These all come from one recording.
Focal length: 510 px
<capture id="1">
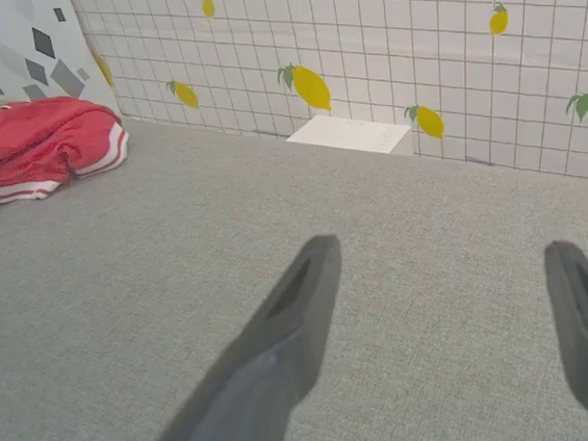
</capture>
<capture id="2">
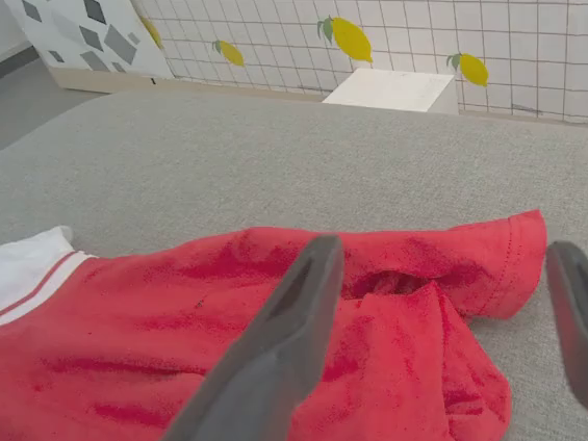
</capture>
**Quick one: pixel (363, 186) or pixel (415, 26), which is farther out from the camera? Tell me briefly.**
Looking at pixel (415, 26) and pixel (363, 186), the one further back is pixel (415, 26).

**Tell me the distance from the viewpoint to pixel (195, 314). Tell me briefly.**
Along the camera's viewing axis, pixel (195, 314) is 322 millimeters out.

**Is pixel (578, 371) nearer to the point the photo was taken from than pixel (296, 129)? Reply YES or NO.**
YES

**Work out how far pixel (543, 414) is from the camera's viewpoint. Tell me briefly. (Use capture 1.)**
The range from the camera to pixel (543, 414) is 228 millimeters.

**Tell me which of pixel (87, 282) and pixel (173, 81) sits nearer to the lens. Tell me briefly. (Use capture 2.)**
From the camera's viewpoint, the closer of pixel (87, 282) and pixel (173, 81) is pixel (87, 282).

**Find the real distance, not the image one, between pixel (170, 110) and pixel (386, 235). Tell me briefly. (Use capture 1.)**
From pixel (170, 110) to pixel (386, 235) it is 1091 millimeters.

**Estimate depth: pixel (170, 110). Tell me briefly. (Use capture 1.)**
Pixel (170, 110) is at a depth of 1355 millimeters.

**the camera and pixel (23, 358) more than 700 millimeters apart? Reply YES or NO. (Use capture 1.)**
NO

